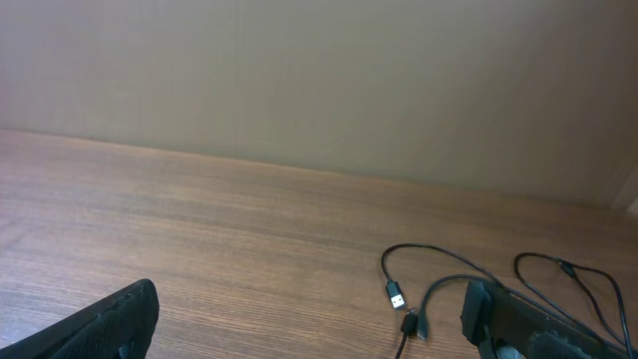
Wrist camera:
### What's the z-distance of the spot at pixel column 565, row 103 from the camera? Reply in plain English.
Looks like 21.7 inches.

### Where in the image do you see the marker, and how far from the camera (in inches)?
I can't answer that: there isn't a marker in the photo.

